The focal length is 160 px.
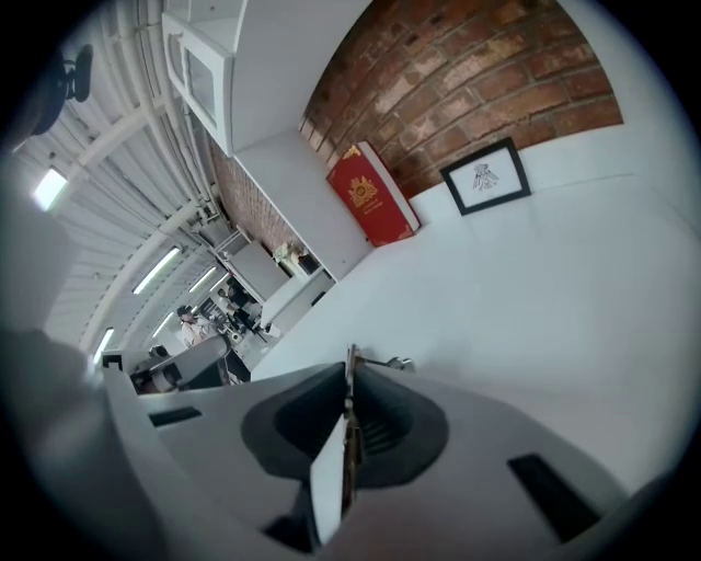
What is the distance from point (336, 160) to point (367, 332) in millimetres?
613

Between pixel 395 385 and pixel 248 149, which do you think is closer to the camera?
pixel 395 385

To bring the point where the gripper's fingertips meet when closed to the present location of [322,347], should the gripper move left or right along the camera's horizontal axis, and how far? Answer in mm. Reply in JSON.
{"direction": "left", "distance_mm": 47}

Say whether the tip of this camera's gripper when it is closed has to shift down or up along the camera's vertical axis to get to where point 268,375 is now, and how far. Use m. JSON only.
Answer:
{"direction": "down", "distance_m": 0.158}

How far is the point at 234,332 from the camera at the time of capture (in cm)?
399.7

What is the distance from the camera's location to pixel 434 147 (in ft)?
1.059

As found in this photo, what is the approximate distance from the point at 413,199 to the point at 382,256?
0.175 metres

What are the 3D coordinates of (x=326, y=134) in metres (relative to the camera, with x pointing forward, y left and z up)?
(0.467, 0.092, 0.524)

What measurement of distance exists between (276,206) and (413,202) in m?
0.374

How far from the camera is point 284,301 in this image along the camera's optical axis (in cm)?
103.3

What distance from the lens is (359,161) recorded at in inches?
13.65

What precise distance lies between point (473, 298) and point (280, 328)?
3.296 ft

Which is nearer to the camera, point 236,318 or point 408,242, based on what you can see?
point 408,242

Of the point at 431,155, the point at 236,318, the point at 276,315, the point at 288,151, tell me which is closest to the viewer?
the point at 431,155

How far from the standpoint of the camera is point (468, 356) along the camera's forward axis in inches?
4.70

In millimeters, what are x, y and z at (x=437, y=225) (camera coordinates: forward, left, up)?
(367, -207, 139)

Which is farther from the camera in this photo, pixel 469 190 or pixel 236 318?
pixel 236 318

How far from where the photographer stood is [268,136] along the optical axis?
15.22 inches

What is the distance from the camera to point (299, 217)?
447 mm

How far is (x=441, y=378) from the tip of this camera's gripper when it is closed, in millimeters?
90

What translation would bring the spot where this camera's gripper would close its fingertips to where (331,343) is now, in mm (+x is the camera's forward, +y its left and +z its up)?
(169, 31, -54)

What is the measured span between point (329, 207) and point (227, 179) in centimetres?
191.0

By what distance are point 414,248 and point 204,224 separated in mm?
3737

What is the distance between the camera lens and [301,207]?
1.478 ft

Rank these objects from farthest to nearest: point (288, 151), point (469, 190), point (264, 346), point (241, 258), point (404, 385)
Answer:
point (264, 346) → point (241, 258) → point (288, 151) → point (469, 190) → point (404, 385)

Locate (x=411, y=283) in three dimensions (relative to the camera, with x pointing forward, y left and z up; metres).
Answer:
(0.263, -0.096, -0.002)

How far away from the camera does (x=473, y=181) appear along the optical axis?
0.822 feet
